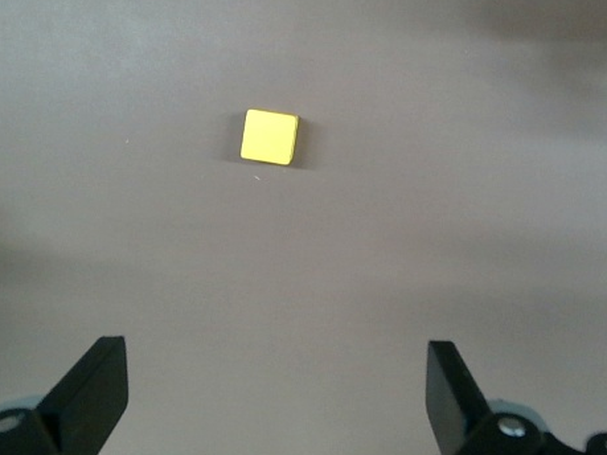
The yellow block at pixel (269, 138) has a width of 0.053 metres.
